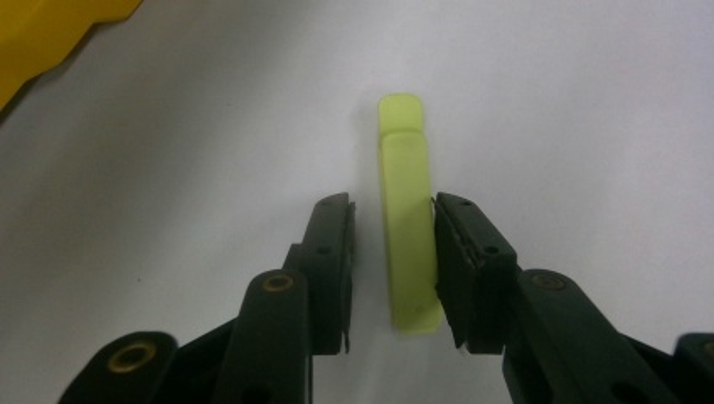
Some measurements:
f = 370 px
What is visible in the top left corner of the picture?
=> Part of a yellow object with angled edges
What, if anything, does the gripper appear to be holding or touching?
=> The right finger appears to touch the yellow-green strip
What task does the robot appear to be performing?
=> The gripper appears to be positioned to grasp a slim yellow-green object from a white surface.
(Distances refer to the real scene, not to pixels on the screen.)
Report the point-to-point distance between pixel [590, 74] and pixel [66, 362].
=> Approximately 7.2 inches.
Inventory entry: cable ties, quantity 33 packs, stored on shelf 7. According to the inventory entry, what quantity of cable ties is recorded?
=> The recorded quantity of cable ties is 33 packs.
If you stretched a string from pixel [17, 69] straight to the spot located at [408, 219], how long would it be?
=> Approximately 4.5 inches.
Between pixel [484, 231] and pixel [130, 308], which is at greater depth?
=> Pixel [130, 308].
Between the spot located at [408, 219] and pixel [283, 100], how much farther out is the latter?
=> Approximately 1.0 inches.
